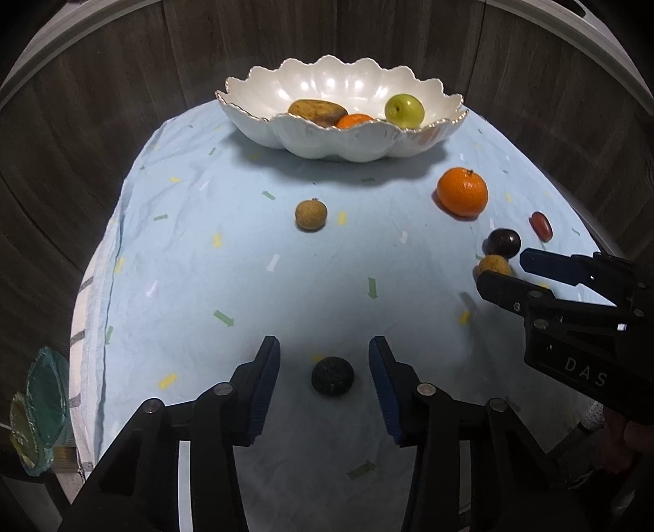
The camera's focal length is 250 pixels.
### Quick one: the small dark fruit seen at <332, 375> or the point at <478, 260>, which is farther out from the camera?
the point at <478, 260>

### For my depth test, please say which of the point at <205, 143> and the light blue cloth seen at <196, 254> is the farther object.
the point at <205, 143>

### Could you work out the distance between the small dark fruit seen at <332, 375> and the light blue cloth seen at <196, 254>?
12.8 centimeters

